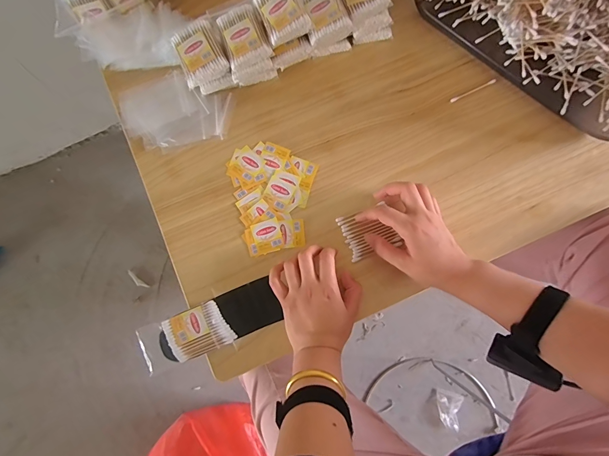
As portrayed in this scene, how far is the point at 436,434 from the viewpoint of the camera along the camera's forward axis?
0.87m

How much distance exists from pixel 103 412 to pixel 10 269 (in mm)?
494

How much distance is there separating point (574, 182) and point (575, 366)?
0.906ft

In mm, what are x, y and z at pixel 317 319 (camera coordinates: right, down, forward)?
(16, 112, 410)

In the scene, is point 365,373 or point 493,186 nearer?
point 493,186

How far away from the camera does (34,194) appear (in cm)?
101.4

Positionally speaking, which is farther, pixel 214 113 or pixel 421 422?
pixel 421 422

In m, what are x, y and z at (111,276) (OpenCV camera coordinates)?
(-0.561, 0.143, 0.978)

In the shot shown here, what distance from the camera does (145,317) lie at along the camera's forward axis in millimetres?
948

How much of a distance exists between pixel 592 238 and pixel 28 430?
4.378ft

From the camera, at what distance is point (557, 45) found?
0.47 m

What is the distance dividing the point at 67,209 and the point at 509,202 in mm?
1134

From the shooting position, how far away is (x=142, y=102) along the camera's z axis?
1.646 feet

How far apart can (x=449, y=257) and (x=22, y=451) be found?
1.19m

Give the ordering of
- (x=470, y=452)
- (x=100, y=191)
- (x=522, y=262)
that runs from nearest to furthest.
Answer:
(x=470, y=452) → (x=522, y=262) → (x=100, y=191)

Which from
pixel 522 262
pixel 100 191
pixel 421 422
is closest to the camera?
pixel 522 262

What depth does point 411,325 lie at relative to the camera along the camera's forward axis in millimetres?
936

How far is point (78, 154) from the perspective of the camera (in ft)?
3.42

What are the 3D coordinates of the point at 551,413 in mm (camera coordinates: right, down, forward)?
(299, 224, 406)

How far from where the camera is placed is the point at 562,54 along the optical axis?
18.65 inches

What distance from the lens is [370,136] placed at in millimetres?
488

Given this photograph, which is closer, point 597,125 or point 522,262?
point 597,125

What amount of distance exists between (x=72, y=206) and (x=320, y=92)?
89.1 centimetres
